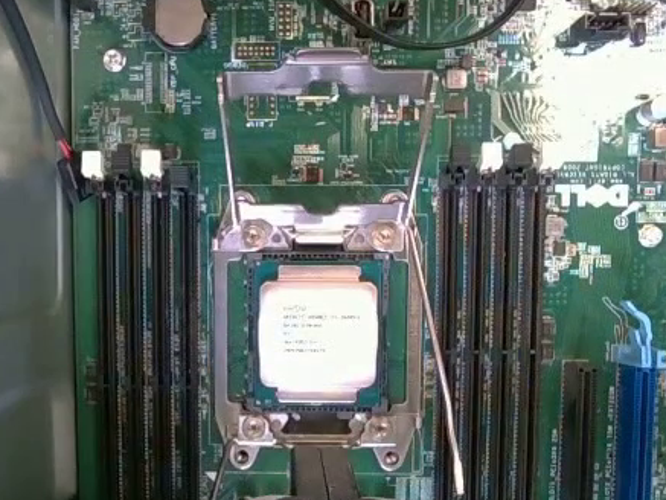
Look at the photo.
<question>Let me know the depth of the cpu near (317, 333). Answer in a sentence.</question>
<answer>Relative to the camera, the cpu near (317, 333) sits at a depth of 21 centimetres.</answer>
<question>Let me know the depth of the motherboard socket near (236, 336). Answer in a sentence.</question>
<answer>Relative to the camera, the motherboard socket near (236, 336) sits at a depth of 22 centimetres.</answer>
<question>Let me know the depth of the surface at (549, 261). Answer in a sentence.</question>
<answer>Relative to the camera, the surface at (549, 261) sits at a depth of 23 centimetres.</answer>
<question>Let me know the depth of the surface at (608, 301). Answer in a sentence.</question>
<answer>Relative to the camera, the surface at (608, 301) sits at a depth of 23 centimetres.</answer>
